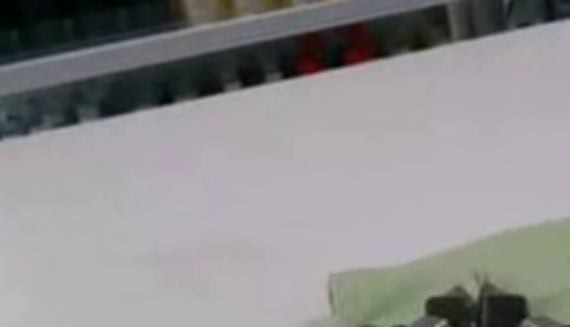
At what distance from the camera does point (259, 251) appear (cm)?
approx. 34.2 cm
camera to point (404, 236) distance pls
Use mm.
approx. 324 mm
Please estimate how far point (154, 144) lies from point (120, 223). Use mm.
approx. 96 mm
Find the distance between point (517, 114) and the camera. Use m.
approx. 0.405 m
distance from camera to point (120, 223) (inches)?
approx. 15.8 in
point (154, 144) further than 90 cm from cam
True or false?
false
